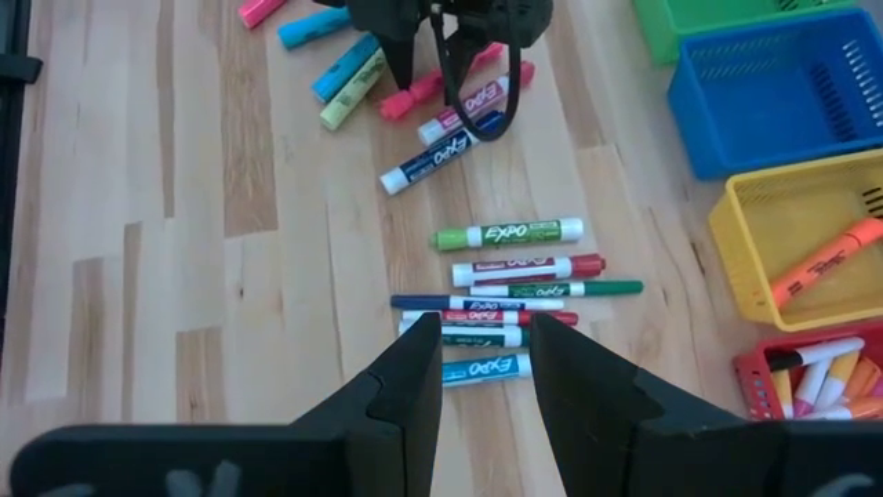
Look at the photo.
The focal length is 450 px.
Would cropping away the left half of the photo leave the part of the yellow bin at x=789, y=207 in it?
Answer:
yes
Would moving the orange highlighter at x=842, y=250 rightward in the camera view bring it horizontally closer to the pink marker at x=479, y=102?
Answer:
no
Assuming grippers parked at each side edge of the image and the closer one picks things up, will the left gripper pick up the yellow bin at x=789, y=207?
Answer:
no
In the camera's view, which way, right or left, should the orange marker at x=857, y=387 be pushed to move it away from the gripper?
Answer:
right
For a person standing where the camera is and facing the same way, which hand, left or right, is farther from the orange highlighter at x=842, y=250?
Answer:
left
